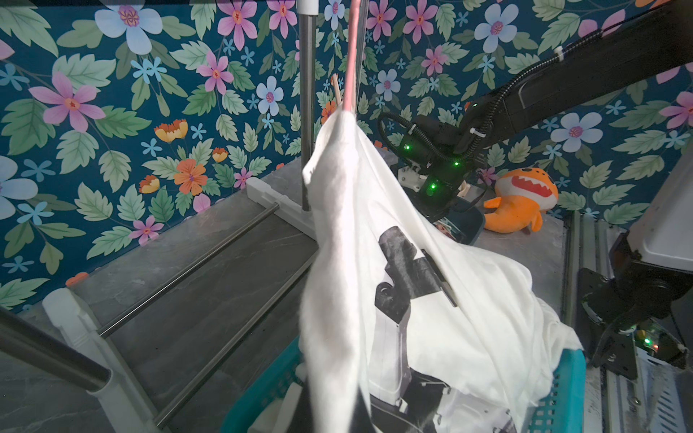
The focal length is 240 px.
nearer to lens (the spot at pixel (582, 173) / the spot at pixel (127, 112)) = the spot at pixel (127, 112)
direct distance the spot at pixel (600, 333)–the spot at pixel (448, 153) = 14.8 inches
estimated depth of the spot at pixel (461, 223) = 21.7 inches
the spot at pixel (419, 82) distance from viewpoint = 28.6 inches
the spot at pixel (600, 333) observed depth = 15.6 inches
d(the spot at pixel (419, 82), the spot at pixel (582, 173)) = 18.7 inches
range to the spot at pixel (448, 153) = 14.8 inches
